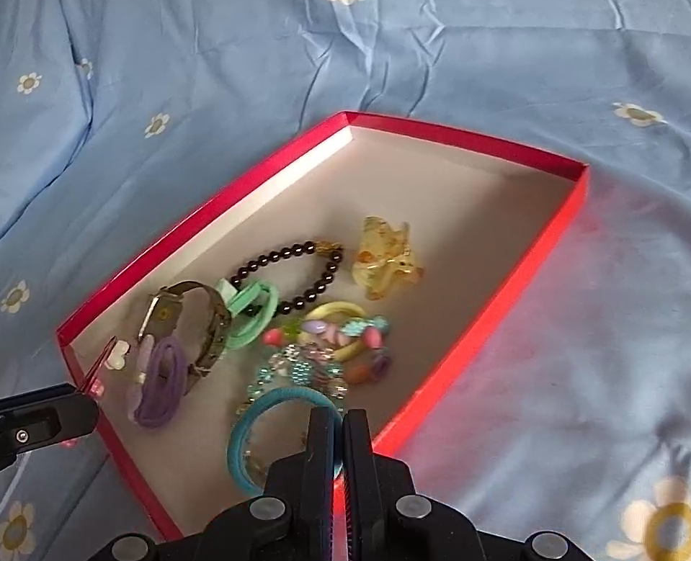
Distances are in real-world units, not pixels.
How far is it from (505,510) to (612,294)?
0.120m

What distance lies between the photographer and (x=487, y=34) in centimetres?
37.4

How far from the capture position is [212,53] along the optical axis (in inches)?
20.21

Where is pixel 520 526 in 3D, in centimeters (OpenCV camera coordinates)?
(6.3, 8.7, 13.2)

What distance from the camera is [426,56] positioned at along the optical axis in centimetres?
40.6

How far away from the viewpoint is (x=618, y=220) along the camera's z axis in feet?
0.724

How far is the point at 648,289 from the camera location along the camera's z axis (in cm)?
18.5

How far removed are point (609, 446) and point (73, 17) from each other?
95.7 centimetres

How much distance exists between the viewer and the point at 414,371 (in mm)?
194

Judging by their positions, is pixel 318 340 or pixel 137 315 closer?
pixel 318 340

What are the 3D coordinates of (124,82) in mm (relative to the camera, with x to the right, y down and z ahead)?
(-361, -333, 616)

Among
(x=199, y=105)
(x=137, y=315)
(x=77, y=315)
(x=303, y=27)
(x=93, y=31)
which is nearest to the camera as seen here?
(x=77, y=315)

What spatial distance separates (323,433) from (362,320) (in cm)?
10.8

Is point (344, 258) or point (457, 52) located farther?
point (457, 52)

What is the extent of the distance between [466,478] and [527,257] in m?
0.102

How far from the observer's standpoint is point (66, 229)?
0.461 metres

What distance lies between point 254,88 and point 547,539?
20.83 inches

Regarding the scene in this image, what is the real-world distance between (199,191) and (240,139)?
0.320 ft

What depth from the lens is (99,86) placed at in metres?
0.649

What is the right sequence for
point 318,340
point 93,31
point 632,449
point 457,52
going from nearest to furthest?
1. point 632,449
2. point 318,340
3. point 457,52
4. point 93,31

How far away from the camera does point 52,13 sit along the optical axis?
0.597m

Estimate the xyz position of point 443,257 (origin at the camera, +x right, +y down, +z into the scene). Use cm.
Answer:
(5.4, -1.3, 24.2)

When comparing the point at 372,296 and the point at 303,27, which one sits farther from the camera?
the point at 303,27
